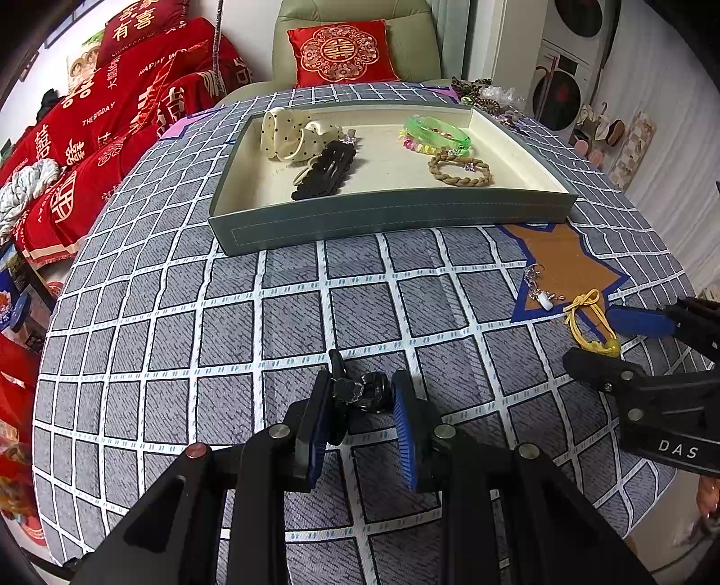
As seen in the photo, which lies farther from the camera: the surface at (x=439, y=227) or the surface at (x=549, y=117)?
surface at (x=549, y=117)
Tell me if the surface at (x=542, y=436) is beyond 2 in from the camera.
yes
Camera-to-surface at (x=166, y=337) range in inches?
6
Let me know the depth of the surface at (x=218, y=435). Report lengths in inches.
4
